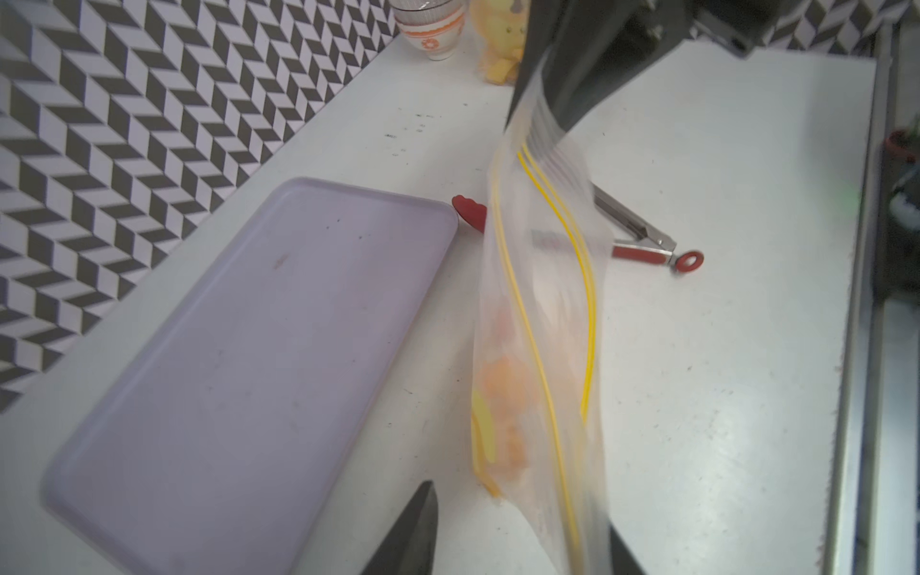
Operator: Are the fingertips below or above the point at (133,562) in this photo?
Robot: Above
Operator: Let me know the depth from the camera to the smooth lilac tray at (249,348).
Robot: Approximately 0.322 m
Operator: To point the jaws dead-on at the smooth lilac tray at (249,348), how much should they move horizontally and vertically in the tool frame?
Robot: 0.230 m to the left and 0.098 m down
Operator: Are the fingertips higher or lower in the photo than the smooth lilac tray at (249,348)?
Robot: Lower
